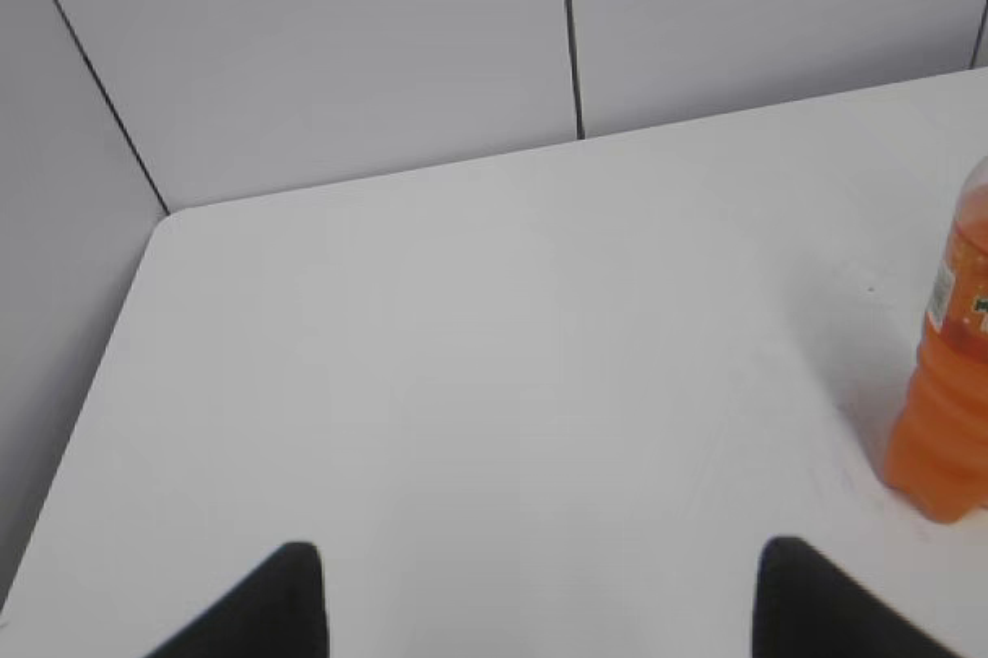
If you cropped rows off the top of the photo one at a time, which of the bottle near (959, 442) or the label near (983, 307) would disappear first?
the label
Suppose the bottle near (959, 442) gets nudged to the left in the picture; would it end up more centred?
yes
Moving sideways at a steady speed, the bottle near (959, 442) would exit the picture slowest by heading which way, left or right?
left
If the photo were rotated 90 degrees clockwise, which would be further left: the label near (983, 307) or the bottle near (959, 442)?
the bottle
